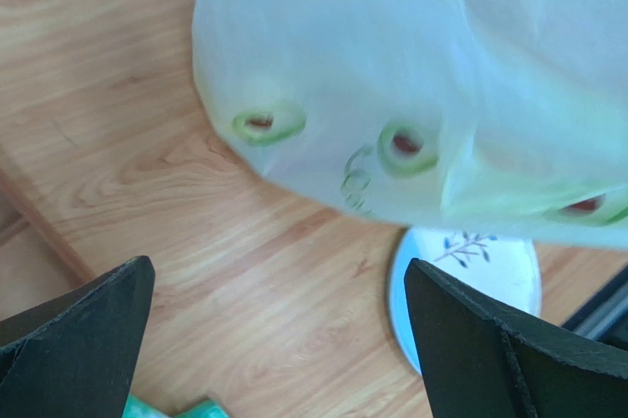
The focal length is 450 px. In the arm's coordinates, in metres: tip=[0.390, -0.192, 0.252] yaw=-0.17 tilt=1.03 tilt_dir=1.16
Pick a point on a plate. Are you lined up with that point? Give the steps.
Plate: at (492, 261)
Spot straight below the gripper: (171, 263)
Gap right in the image ≈ 0.349 m
Gap up in the image ≈ 0.004 m
Image right, in the arm's axes = (cos(yaw), sin(yaw)) = (cos(-0.17), sin(-0.17)) = (0.986, -0.169)
Image up, in the arm's axes = (-sin(yaw), cos(yaw)) = (0.169, 0.986)
Move = gap right * image right + gap up * image up = 0.349 * (0.986, -0.169) + 0.004 * (0.169, 0.986) = (0.345, -0.055) m
New position = tip + move = (0.390, -0.192) + (0.345, -0.055) = (0.735, -0.247) m
Distance to move = sqrt(0.345^2 + (-0.055)^2) = 0.349 m
Lined up (within 0.02 m)? 0.349 >= 0.02, so no
